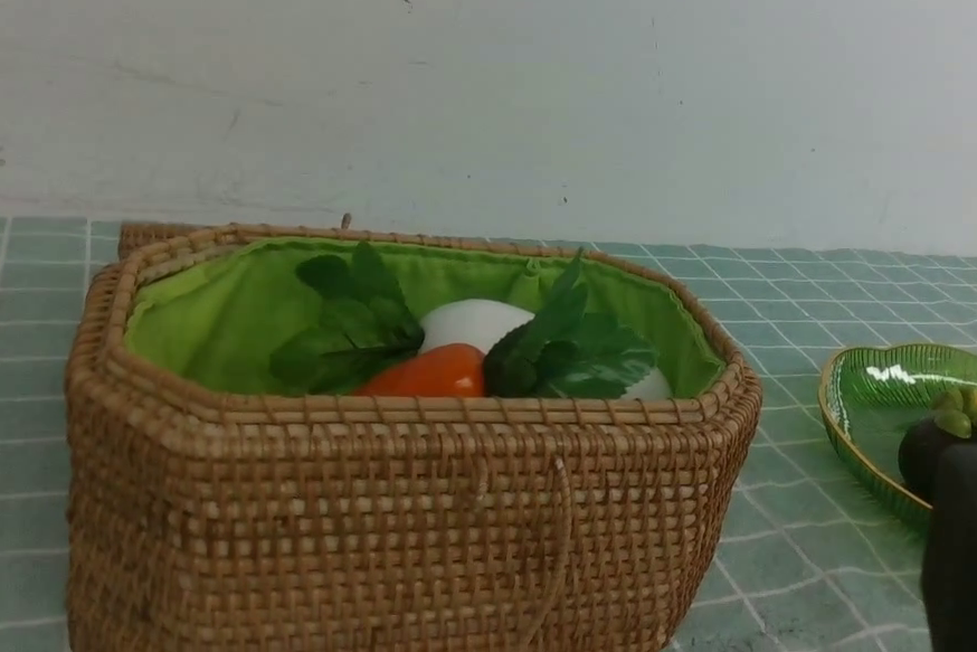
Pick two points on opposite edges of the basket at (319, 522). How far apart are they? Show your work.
Physical span ≈ 26.3 cm
Edges: (68, 438), (751, 438)
Span in the image = 751 - 68 = 683 px
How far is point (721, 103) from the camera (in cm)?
90.4
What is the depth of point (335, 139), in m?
0.777
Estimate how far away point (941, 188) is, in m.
1.065
